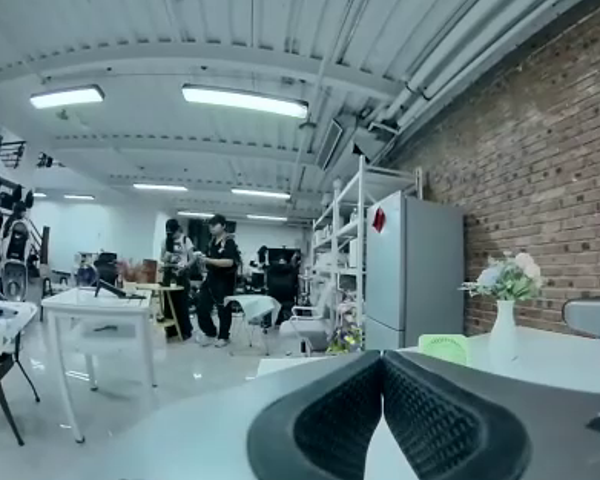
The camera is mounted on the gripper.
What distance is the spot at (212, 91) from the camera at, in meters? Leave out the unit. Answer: 1.924
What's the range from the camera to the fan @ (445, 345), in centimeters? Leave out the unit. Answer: 48.0
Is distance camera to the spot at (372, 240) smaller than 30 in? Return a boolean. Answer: False
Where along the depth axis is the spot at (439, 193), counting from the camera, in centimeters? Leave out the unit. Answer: 165.7
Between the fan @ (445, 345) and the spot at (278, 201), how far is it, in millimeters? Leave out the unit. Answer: 4158
